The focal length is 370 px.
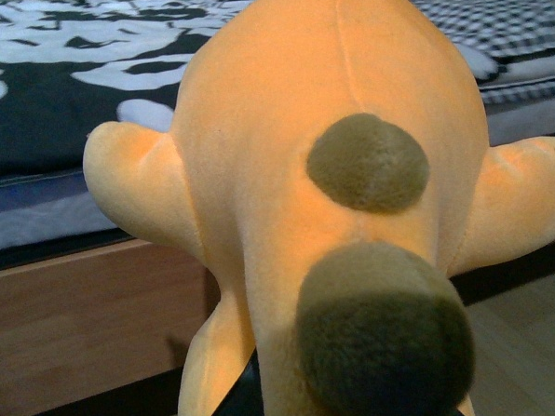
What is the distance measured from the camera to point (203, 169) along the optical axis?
10.5 cm

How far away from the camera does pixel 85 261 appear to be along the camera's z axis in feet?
0.87

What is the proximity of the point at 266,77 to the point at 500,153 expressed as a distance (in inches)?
3.38

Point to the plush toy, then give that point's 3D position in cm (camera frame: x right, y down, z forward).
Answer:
[329, 165], at (0.9, -0.7, 6.3)

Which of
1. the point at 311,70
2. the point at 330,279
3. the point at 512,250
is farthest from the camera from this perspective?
the point at 512,250

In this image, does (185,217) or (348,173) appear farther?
(185,217)

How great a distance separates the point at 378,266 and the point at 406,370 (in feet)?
0.05

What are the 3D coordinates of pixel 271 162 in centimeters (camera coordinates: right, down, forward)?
(-0.1, -0.9, 7.4)

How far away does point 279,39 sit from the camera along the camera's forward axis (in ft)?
0.32

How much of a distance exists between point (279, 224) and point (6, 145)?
0.843 ft

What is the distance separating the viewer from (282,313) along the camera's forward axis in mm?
63

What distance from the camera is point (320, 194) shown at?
0.06 metres

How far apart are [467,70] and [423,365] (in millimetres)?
117

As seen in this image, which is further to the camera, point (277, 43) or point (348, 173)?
point (277, 43)

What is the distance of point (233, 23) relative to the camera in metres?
0.11

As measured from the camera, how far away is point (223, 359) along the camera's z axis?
0.362ft

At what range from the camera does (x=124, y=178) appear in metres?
0.12

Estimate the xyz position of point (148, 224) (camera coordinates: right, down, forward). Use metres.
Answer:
(-0.042, 0.005, 0.120)
